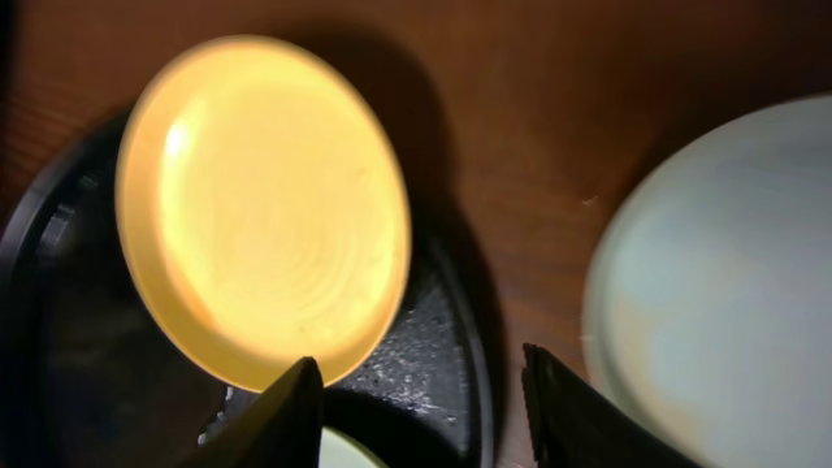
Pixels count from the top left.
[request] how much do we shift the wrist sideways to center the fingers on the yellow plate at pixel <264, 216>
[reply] left by 8.9 cm
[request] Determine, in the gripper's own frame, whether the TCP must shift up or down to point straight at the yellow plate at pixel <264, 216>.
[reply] down
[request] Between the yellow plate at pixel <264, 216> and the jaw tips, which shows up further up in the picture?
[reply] the yellow plate at pixel <264, 216>
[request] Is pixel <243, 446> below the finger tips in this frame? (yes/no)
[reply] yes
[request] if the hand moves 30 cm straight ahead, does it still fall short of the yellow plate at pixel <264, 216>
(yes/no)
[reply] no
